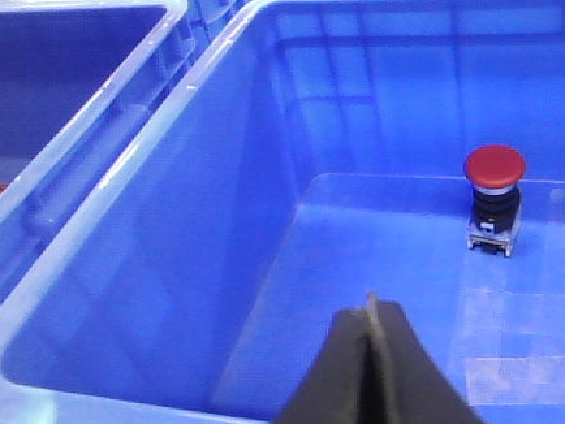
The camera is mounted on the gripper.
> Which one is closer to the lens, the blue box at 162,331 or the red button at 495,167, in this image? Reply in plain English.
The blue box is closest.
> Distance of the red button at 495,167 relative to the blue box at 162,331? In mm, please. Roughly is fine. Reply in plain English.
~221 millimeters
> I need the width of the red button at 495,167. In mm, please. Roughly is fine. Reply in plain English.
The red button at 495,167: about 37 millimeters.
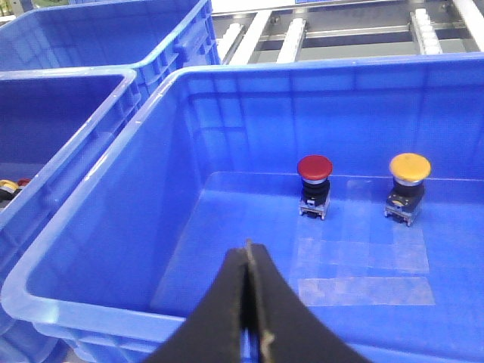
> Which one is closer to the lens, the blue box at 197,178 or the red button at 313,166, in this image? Reply in plain English.
The red button is closest.
> Distance of the red button at 313,166 relative to the yellow button at 409,166? In mm, please. Roughly is fine. Reply in plain English.
~96 millimeters
